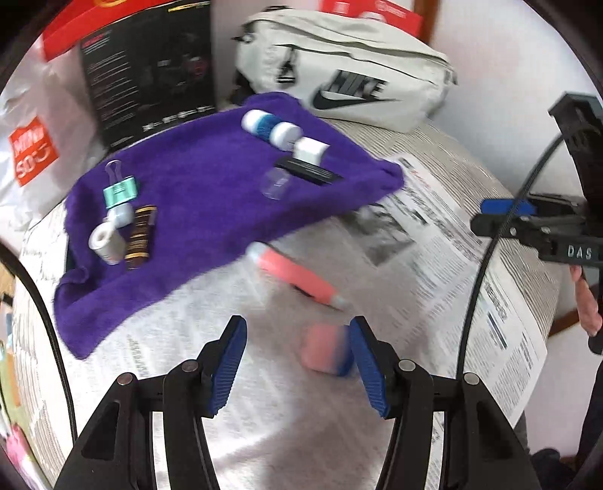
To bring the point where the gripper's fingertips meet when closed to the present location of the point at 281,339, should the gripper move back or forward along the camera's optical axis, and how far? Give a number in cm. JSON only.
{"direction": "forward", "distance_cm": 3.0}

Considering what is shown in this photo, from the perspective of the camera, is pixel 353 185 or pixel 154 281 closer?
pixel 154 281

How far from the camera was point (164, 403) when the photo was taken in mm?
53

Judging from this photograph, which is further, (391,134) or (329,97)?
(391,134)

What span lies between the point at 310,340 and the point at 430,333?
0.10 m

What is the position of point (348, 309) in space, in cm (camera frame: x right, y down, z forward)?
(4.0, 3.7, 17.5)

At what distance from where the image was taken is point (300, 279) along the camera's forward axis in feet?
0.57

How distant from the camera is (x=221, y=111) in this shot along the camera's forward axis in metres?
0.34

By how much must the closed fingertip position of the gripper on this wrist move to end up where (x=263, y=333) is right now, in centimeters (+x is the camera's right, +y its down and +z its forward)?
(-2.5, 1.7, 3.1)

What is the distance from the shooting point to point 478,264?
0.664 feet

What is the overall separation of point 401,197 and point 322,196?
4.61 inches

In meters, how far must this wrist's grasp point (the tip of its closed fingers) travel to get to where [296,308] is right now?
0.04

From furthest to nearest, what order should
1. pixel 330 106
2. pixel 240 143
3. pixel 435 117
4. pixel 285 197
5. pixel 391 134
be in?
pixel 435 117
pixel 391 134
pixel 330 106
pixel 240 143
pixel 285 197

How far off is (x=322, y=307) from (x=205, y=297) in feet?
0.30

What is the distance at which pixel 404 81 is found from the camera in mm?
257

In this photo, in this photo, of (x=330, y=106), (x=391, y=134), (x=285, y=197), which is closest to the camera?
(x=285, y=197)

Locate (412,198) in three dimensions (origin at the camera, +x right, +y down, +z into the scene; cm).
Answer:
(13.8, -7.7, 24.7)

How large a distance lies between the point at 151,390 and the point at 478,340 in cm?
24.9

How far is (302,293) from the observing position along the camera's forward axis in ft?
0.58

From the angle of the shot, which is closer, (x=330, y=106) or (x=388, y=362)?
(x=388, y=362)

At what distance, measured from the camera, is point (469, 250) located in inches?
8.36

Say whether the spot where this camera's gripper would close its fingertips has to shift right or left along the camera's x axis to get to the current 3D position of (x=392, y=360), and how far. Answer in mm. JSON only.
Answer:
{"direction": "right", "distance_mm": 37}

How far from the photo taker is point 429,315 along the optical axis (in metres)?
0.17

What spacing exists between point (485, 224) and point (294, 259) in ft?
0.53

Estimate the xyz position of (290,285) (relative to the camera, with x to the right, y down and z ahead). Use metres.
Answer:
(-0.006, 0.019, 0.183)

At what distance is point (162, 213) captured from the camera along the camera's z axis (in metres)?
0.20

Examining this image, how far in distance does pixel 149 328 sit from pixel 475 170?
55.0 centimetres
